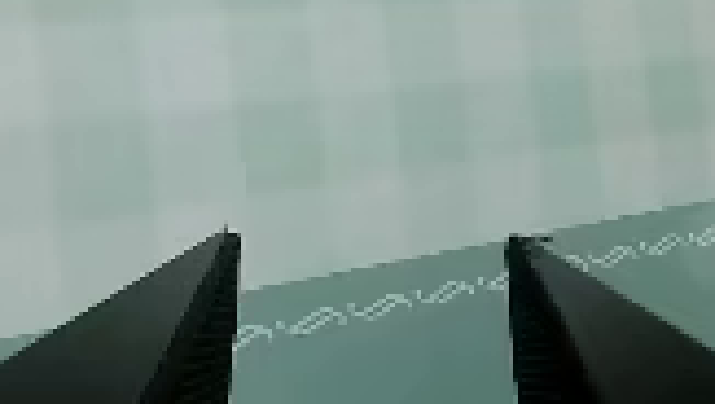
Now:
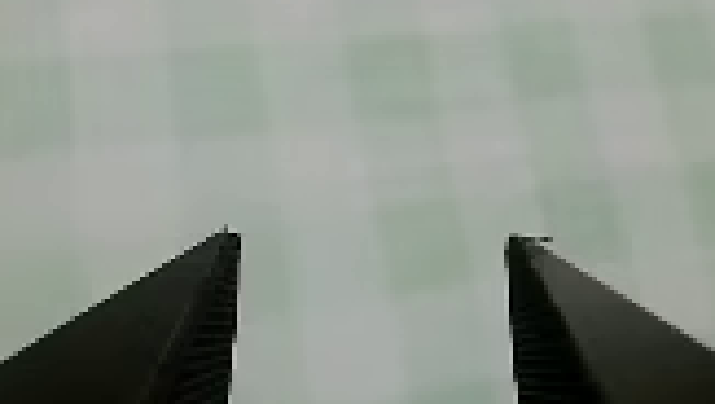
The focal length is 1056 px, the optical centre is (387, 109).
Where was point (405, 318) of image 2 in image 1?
[234, 30]
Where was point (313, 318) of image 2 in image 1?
[144, 21]
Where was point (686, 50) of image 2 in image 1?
out of view
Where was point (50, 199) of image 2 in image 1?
out of view
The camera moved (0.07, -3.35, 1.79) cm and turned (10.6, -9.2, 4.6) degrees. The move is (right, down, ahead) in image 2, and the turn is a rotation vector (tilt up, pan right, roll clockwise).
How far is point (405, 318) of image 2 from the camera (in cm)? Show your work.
Match in image 1: (234, 30)
Lens distortion: small
Without the rotation = (234, 30) rotated by (-10.6, 9.2, -4.6) degrees = (407, 232)
Parallax in y = 232 − 318 = -86 px
Pixels from centre = 232 − 109 = 123 px
Depth = (focal length × move down − pixels from centre × move ahead) / parallax = (1056 × (-3.35) − 123 × 1.79) / (-86) = (-3537.6 − 220.17) / (-86) = -3757.77 / (-86) = 43.7 cm
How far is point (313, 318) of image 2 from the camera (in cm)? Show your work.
Match in image 1: (144, 21)
Lens distortion: small
Without the rotation = (144, 21) rotated by (-10.6, 9.2, -4.6) degrees = (319, 230)
Parallax in y = 230 − 318 = -88 px
Pixels from centre = 230 − 109 = 121 px
Depth = (focal length × move down − pixels from centre × move ahead) / parallax = (1056 × (-3.35) − 121 × 1.79) / (-88) = (-3537.6 − 216.59) / (-88) = -3754.19 / (-88) = 42.7 cm
